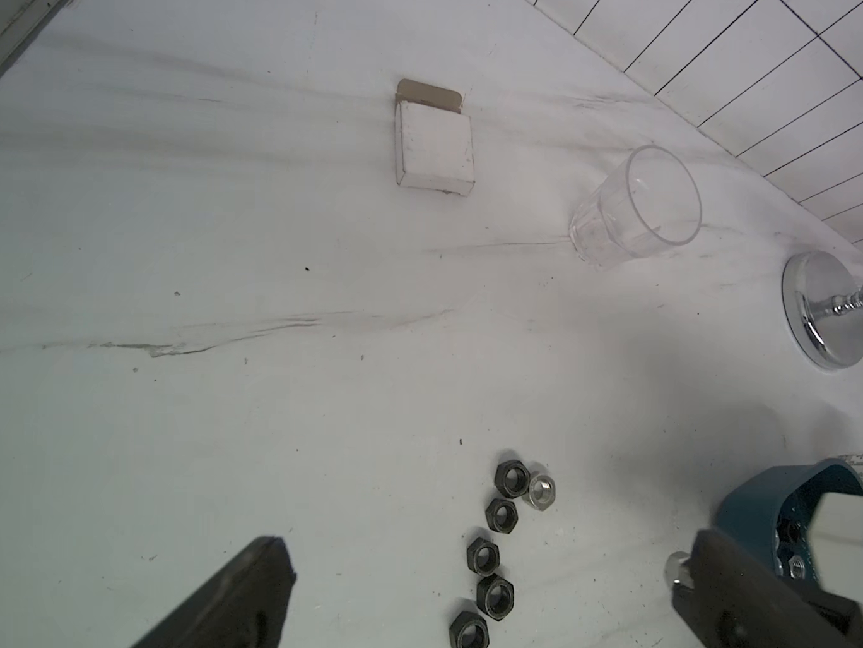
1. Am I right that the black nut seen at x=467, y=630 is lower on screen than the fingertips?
Yes.
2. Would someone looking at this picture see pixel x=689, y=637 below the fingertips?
Yes.
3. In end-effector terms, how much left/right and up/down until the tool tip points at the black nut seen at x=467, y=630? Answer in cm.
I'd say 0.4 cm left and 22.7 cm down.
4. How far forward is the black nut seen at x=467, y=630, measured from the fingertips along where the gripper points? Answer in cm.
I'd say 10.4 cm.
